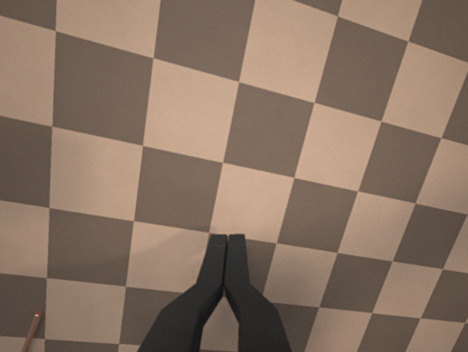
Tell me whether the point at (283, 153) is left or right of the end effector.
right

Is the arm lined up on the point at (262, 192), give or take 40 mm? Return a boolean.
true

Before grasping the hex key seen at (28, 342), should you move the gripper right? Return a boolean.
false

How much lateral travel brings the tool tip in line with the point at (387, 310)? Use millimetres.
117 to the right

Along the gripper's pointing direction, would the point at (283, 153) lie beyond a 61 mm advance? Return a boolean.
false

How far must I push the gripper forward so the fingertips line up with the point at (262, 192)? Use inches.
1.0

